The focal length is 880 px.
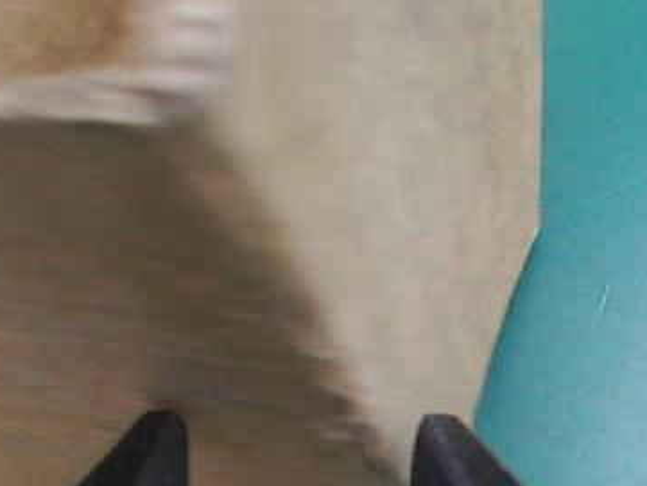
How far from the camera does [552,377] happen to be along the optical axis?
24.7 centimetres

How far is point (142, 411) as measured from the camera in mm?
133

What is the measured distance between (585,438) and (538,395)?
0.64 inches

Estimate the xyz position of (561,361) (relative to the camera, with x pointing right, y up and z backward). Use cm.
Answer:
(6.6, -3.3, -24.8)

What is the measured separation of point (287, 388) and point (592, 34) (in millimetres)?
213

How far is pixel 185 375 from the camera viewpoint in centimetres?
11.6

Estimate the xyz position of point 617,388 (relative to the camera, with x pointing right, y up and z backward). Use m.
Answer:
(0.078, -0.039, -0.241)

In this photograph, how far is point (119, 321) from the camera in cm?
10.3

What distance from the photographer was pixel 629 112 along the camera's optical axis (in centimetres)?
27.4

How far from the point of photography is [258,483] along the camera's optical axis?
158 millimetres

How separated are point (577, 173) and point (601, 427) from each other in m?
0.077

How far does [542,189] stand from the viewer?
0.271 meters

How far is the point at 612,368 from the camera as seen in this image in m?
0.244

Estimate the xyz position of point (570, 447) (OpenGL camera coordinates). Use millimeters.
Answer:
(65, -54, -238)

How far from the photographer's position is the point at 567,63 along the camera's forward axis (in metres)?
0.287

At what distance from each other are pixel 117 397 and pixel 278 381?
0.090 feet
